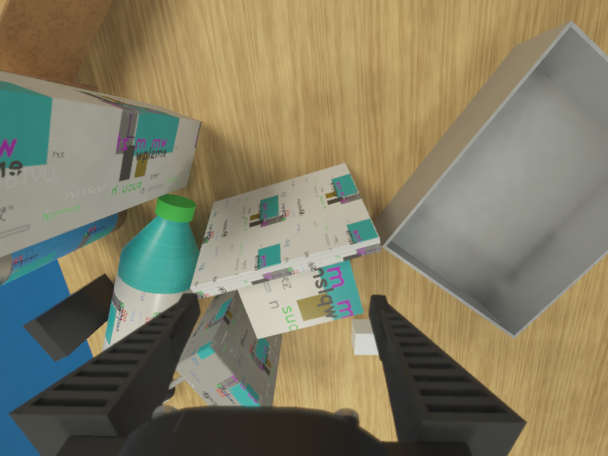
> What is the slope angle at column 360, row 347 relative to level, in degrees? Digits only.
1
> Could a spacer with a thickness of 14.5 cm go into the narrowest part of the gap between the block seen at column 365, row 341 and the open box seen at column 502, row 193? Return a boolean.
False
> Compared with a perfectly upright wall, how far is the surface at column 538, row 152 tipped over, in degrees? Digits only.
90
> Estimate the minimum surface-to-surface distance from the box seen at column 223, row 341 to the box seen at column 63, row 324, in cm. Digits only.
9.4
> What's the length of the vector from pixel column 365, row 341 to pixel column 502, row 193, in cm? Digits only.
19.1
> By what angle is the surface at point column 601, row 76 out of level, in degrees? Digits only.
90
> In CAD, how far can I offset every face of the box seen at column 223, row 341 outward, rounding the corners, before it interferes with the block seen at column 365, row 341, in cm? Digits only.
7.6
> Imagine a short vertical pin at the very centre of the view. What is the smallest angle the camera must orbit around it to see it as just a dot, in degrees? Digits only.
17
